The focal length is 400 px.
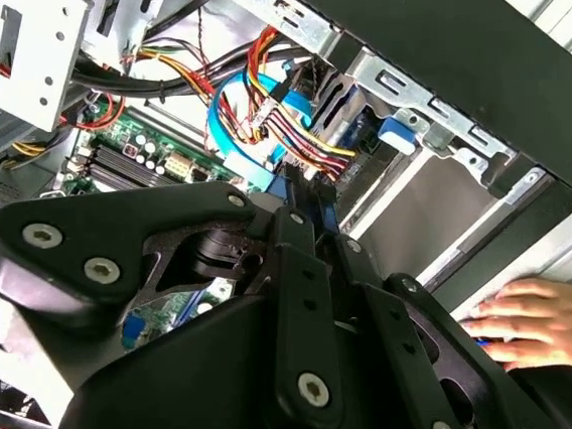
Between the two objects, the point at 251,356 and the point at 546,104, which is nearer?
the point at 251,356

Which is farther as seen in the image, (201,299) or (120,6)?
(201,299)

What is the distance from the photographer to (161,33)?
0.978ft

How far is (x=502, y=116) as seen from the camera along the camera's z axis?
0.16 m

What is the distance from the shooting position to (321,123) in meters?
0.23

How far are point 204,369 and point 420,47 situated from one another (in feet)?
0.44

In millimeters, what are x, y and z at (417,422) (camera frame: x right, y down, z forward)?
(22, 35, 67)

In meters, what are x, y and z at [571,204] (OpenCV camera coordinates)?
(0.126, -0.004, 0.178)

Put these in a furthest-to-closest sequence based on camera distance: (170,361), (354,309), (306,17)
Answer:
(306,17) > (354,309) > (170,361)

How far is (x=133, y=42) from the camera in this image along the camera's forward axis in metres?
0.25

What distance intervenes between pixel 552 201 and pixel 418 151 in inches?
2.42

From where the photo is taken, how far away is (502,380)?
95 mm

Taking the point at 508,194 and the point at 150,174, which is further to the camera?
the point at 150,174

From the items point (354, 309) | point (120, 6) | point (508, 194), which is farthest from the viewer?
point (120, 6)

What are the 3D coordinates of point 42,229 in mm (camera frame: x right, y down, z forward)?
(-44, 3, 70)

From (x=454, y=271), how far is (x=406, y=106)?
89 millimetres

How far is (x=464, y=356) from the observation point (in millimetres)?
100

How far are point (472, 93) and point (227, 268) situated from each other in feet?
0.38

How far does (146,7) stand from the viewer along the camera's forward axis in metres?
0.24

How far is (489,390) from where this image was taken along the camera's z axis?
9.0cm

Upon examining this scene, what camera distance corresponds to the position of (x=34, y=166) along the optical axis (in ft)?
1.17

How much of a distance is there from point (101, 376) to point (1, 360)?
30 millimetres

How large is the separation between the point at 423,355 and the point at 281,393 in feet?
0.13
